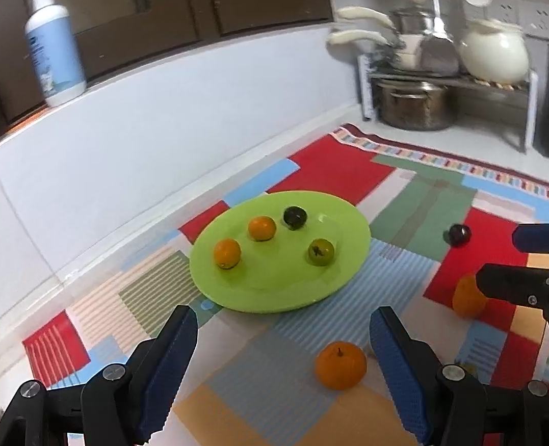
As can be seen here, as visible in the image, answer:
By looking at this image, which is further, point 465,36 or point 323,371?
point 465,36

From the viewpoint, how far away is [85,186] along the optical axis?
34.6 cm

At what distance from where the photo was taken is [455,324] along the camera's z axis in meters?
0.24

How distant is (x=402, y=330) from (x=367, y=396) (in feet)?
0.53

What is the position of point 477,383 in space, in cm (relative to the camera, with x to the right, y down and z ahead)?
(5.4, 4.2, 6.2)

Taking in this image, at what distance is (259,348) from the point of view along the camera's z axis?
275 millimetres

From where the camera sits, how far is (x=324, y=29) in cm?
55.5

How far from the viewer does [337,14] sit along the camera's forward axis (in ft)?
1.66

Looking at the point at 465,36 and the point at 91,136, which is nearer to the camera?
the point at 91,136

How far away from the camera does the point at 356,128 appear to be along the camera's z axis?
0.64m

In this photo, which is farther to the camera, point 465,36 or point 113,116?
point 465,36

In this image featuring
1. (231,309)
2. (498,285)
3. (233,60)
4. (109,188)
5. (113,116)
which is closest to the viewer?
(498,285)

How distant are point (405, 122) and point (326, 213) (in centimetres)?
37.1

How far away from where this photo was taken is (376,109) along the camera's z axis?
691 millimetres

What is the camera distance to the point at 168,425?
21.9 centimetres

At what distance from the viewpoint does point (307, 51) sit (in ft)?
1.78

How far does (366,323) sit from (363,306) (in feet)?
0.07

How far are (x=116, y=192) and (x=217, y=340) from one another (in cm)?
23.8

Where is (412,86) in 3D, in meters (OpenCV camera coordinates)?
(0.283, -0.284, 0.560)

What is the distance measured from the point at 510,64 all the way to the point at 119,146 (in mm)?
671

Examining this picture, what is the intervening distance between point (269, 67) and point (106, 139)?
0.984 feet

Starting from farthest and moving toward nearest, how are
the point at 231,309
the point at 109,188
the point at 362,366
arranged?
the point at 109,188
the point at 231,309
the point at 362,366

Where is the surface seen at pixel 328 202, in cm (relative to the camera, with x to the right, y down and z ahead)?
(7.2, -2.8, 41.9)
